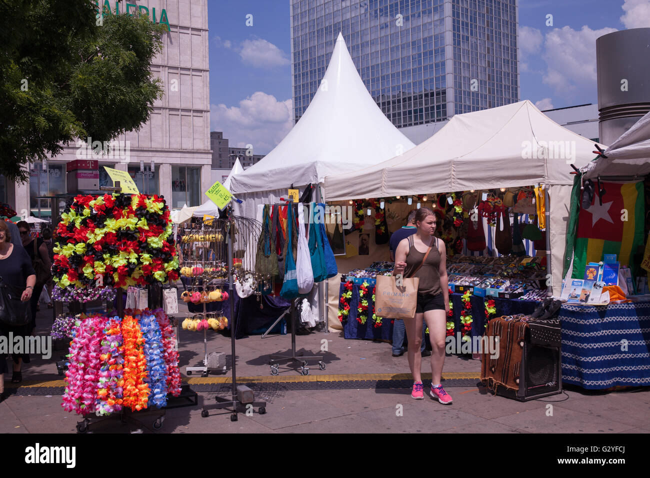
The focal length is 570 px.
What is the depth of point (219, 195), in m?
5.34
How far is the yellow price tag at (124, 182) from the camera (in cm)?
543.8
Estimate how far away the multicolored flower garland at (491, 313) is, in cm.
694.5
